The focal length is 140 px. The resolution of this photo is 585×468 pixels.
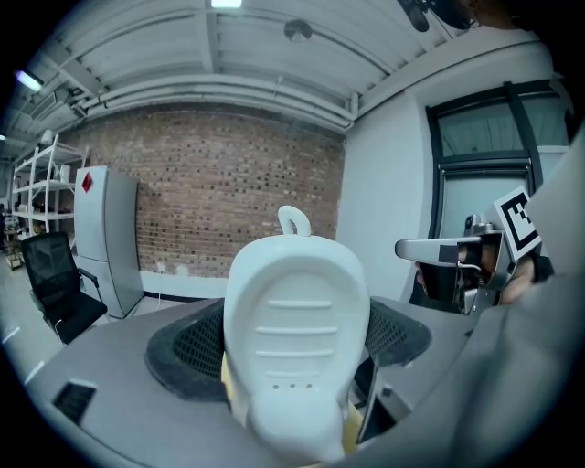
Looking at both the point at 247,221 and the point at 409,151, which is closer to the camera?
the point at 409,151

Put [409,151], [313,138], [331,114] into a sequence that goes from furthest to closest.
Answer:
1. [313,138]
2. [331,114]
3. [409,151]

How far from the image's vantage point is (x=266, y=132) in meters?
1.38

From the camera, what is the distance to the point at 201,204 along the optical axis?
1297 mm

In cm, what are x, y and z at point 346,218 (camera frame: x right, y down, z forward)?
(68.6, -18.0, 169.9)

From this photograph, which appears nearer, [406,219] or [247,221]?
[406,219]

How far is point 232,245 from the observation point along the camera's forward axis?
1.48 metres

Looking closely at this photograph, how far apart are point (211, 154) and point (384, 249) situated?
2001 mm

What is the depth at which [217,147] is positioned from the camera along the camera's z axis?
1241mm

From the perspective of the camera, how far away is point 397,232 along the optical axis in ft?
3.40

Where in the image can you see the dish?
[297, 338]

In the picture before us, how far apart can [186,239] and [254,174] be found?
3.439 ft

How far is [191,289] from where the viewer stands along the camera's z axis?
1.37m

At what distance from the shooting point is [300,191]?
163.3 cm

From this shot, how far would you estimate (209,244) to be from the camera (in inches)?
54.80

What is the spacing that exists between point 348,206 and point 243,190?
1.28 metres

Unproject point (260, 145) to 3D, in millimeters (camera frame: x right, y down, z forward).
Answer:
(-367, -988, 1389)

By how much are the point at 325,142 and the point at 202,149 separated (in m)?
1.51
